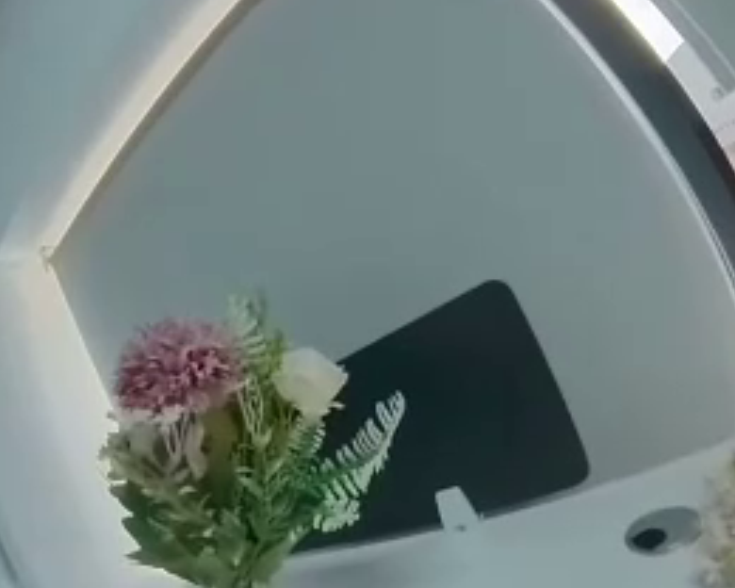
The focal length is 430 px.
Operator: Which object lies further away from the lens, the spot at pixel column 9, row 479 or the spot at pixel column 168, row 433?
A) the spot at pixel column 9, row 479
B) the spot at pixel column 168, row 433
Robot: A
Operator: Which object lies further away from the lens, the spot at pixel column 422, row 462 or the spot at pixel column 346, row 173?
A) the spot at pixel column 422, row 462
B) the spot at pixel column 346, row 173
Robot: B
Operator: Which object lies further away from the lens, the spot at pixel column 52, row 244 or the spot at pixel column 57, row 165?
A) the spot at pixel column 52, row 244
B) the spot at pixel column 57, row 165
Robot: A
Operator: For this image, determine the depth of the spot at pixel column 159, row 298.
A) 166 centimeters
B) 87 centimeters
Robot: B
